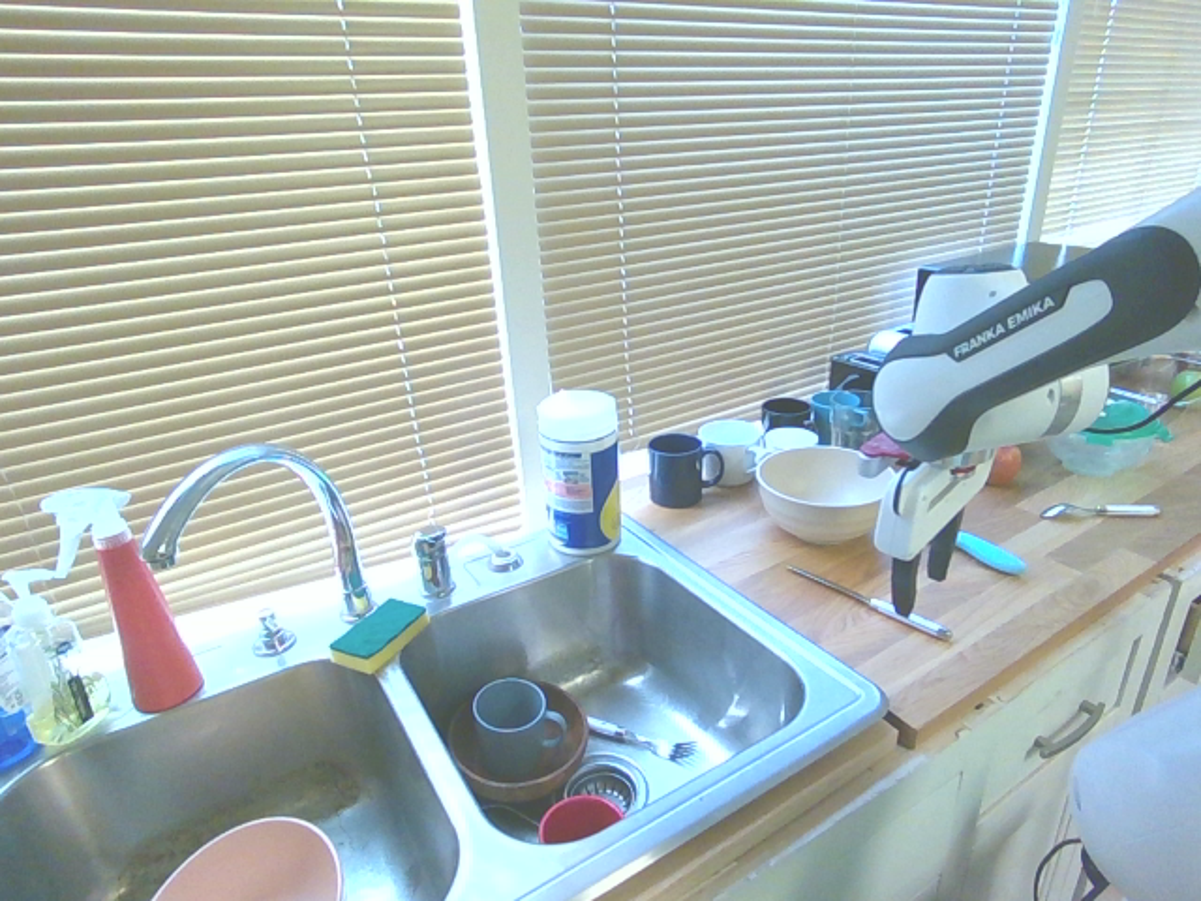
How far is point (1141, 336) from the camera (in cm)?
41.8
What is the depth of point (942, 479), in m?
0.693
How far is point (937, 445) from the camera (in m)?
0.557
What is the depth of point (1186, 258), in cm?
39.3
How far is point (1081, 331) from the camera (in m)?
0.438
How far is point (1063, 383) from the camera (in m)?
0.557
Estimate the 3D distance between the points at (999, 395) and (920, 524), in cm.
21.4
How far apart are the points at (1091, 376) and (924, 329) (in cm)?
13.8
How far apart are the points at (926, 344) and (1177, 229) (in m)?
0.173
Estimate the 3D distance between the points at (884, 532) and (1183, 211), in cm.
35.4
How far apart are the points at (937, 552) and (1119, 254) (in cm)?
45.8
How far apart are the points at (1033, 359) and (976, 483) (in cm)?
34.2
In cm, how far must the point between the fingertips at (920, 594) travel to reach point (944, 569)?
4.3
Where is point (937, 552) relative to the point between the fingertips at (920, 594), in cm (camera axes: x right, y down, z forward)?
2.4, -4.3, 1.3
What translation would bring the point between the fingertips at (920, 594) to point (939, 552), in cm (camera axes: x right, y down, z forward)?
2.6, -4.3, 1.2
